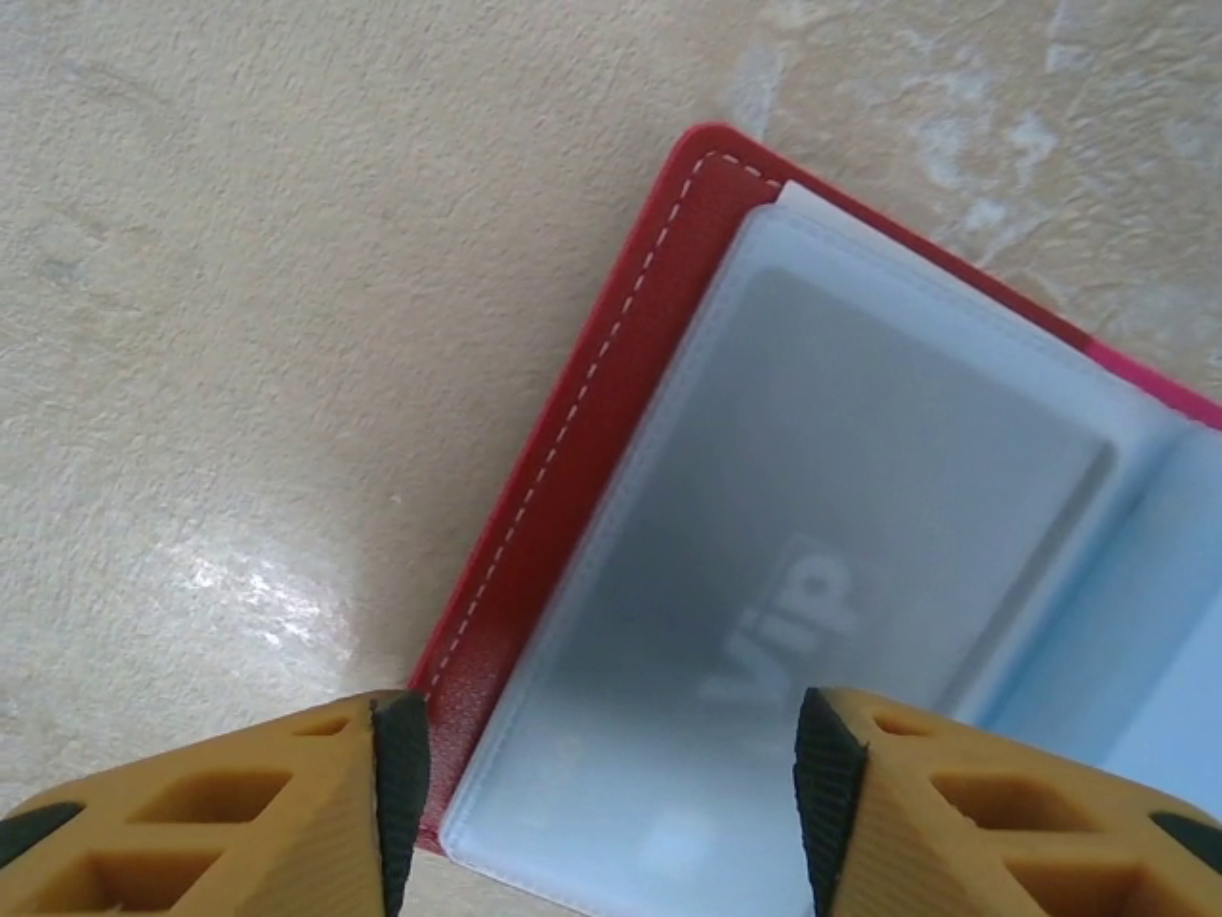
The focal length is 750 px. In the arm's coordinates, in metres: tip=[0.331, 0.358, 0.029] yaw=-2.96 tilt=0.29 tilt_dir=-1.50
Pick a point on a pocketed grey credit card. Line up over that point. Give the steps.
Pocketed grey credit card: at (842, 497)
Spot straight below the gripper: (610, 698)
Gap right in the picture: about 0.029 m
Gap up in the picture: about 0.027 m
Picture right, in the arm's axes = (cos(yaw), sin(yaw)) = (cos(-2.96), sin(-2.96)) = (-0.984, -0.181)
Picture up, in the arm's axes = (-sin(yaw), cos(yaw)) = (0.181, -0.984)
Move = gap right * picture right + gap up * picture up = 0.029 * (-0.984, -0.181) + 0.027 * (0.181, -0.984) = (-0.024, -0.032) m
Target = tip + move = (0.331, 0.358) + (-0.024, -0.032) = (0.307, 0.326) m
Length of the move = sqrt((-0.024)^2 + (-0.032)^2) = 0.040 m
Lined up to begin with (within 0.02 m)? 0.040 >= 0.02, so no
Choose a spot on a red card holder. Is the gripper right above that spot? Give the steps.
Red card holder: at (718, 172)
Spot straight below the gripper: (610, 698)
Gap right in the picture: about 0.013 m
Gap up in the picture: about 0.067 m
Picture right, in the arm's axes = (cos(yaw), sin(yaw)) = (cos(-2.96), sin(-2.96)) = (-0.984, -0.181)
Picture up, in the arm's axes = (-sin(yaw), cos(yaw)) = (0.181, -0.984)
Move = gap right * picture right + gap up * picture up = 0.013 * (-0.984, -0.181) + 0.067 * (0.181, -0.984) = (-0.001, -0.068) m
Target = tip + move = (0.331, 0.358) + (-0.001, -0.068) = (0.330, 0.290) m
Length of the move = sqrt((-0.001)^2 + (-0.068)^2) = 0.068 m
Lined up (within 0.02 m)? 0.068 >= 0.02, so no
